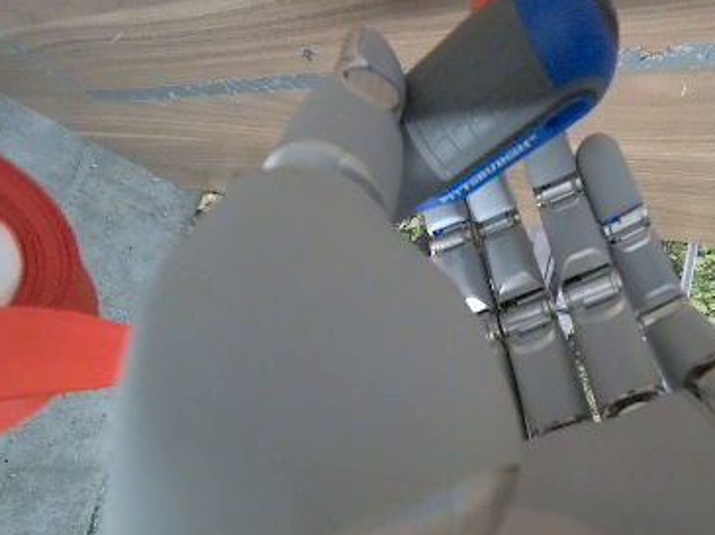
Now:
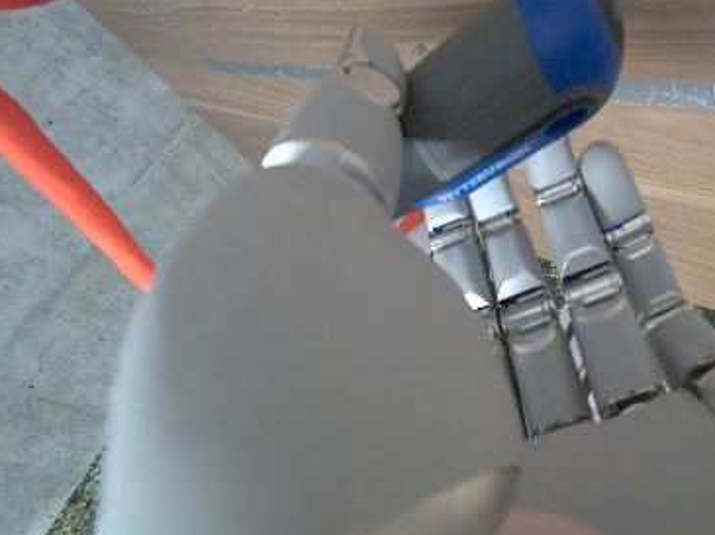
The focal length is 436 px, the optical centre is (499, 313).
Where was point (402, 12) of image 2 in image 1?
[279, 23]
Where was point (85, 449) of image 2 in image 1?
[81, 503]
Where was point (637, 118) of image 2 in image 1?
hidden
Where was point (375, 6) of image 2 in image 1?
[250, 20]
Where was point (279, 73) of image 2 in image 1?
[170, 93]
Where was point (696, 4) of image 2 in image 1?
out of view
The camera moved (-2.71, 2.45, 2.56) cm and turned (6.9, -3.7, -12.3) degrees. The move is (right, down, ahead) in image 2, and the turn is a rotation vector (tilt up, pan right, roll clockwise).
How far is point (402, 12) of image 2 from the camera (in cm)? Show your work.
Match in image 1: (279, 23)
Lens distortion: small, but non-square pixels can throw off triangulation
Depth by eye ≈ 33.7 cm
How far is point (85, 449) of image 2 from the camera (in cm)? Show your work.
Match in image 1: (81, 503)
Lens distortion: small, but non-square pixels can throw off triangulation
Depth by eye ≈ 77.5 cm
